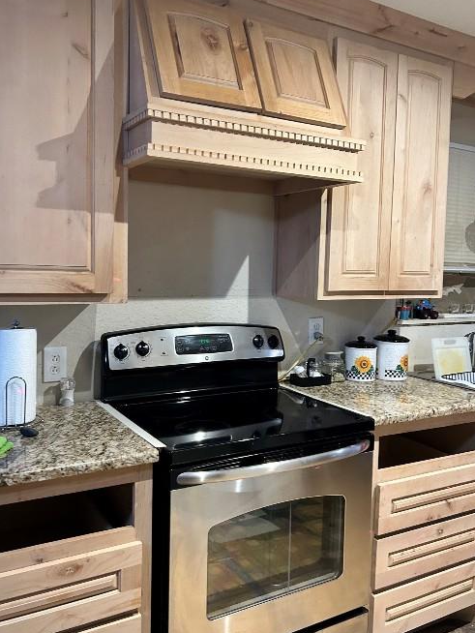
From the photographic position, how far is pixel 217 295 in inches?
92.7

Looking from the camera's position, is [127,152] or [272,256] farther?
[272,256]

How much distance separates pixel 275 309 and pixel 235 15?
1.13 meters

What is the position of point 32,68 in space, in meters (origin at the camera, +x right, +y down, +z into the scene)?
(-0.56, -0.68, 1.62)

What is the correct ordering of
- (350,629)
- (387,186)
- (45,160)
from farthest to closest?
(387,186), (350,629), (45,160)

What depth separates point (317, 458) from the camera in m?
1.81

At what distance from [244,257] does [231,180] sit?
315 mm

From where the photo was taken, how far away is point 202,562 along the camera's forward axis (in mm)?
1641

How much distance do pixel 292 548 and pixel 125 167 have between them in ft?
4.21

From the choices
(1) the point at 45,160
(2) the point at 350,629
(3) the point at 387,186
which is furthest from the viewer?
(3) the point at 387,186

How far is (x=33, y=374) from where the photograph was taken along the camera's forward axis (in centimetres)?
175

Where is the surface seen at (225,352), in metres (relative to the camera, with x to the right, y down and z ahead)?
(-0.04, 0.14, 2.24)

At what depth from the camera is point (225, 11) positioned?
6.31 feet

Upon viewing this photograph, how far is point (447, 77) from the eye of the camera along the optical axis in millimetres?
2478

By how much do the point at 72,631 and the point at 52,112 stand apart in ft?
4.54

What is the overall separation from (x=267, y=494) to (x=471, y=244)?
2.07 metres

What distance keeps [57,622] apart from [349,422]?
3.30 ft

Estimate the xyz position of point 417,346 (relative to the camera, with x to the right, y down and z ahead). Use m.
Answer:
(0.90, 0.15, 2.92)

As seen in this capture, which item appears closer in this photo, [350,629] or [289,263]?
[350,629]

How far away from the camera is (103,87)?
1724 millimetres

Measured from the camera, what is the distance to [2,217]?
1.61 metres

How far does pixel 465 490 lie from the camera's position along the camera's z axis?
2.24m

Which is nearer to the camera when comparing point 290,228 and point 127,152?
point 127,152
